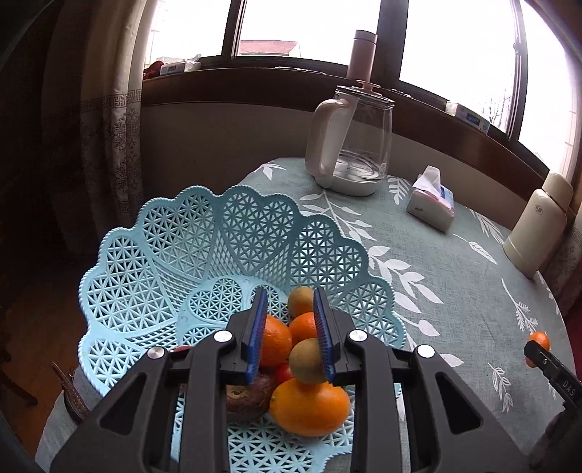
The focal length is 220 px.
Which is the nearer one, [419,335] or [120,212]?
[419,335]

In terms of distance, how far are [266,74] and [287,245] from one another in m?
0.54

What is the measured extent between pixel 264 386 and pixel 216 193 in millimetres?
721

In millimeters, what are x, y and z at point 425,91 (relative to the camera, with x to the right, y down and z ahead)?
(441, -478, 507)

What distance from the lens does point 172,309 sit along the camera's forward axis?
151 mm

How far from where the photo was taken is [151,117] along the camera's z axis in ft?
2.08

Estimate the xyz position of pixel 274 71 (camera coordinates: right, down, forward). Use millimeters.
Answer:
(-39, -455, 486)

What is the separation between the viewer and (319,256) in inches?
8.04

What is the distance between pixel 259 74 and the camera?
498mm

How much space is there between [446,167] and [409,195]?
0.739 feet

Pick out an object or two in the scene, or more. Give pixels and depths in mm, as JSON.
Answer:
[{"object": "light-blue lattice plastic basket", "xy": [153, 277], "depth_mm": 148}]

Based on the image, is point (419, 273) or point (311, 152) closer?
point (419, 273)

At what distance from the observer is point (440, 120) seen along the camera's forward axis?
1.441 feet

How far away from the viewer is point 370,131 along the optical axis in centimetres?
33.8

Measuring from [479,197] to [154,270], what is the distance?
798 millimetres

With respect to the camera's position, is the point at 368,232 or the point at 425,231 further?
the point at 425,231

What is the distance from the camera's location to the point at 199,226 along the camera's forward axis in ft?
0.60

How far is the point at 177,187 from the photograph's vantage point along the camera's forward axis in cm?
77.1
